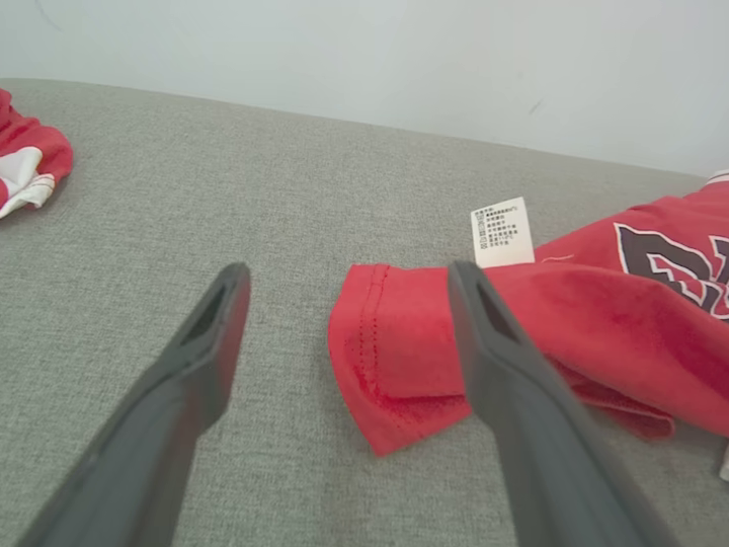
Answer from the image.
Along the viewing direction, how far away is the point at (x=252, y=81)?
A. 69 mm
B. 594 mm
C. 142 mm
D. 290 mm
B.
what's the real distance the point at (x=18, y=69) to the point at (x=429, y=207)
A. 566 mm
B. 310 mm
A.
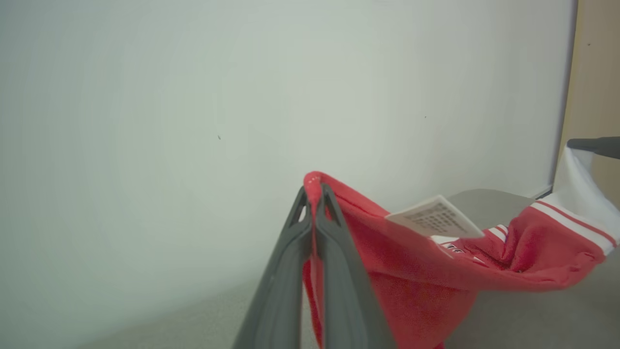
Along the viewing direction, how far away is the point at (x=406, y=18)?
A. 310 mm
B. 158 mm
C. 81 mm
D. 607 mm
D.
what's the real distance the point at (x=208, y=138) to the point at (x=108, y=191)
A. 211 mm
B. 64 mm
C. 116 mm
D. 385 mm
A.
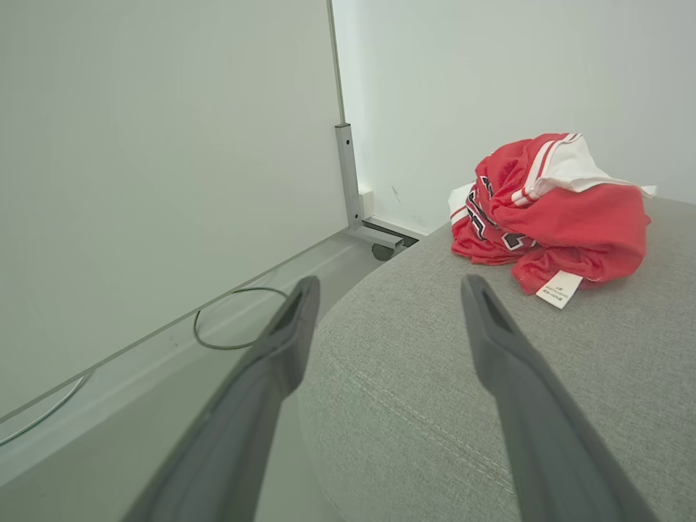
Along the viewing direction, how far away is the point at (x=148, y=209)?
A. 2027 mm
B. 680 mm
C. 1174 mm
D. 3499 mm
B.
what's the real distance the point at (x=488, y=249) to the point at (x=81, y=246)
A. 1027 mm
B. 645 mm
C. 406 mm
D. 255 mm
B.
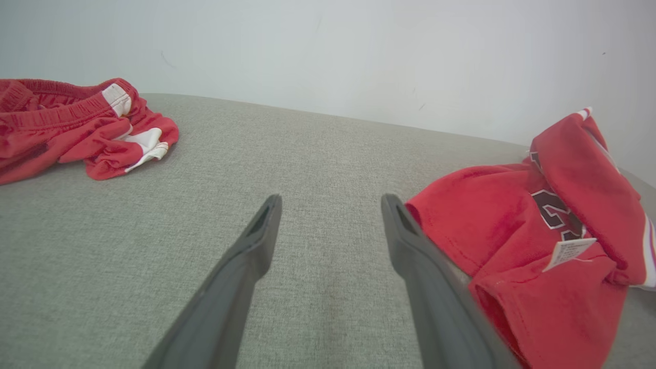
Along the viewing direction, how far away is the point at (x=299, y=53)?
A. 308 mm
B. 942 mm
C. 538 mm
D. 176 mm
C.
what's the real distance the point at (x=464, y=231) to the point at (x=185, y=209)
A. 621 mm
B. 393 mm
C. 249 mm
C.
